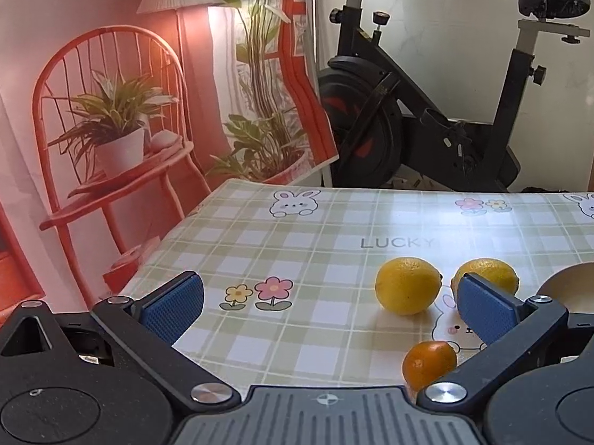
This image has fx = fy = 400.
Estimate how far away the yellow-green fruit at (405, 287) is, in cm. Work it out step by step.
Physical span ≈ 5.4 cm
Endpoints: (395, 313), (417, 258)
Apparent span = √((417 - 395)² + (313 - 258)²) = 59 px
Depth = focal length × physical span / apparent span = 400 × 5.4 / 59 = 36.6 cm
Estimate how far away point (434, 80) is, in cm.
142.5
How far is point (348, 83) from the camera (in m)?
1.28
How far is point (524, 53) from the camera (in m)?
0.91
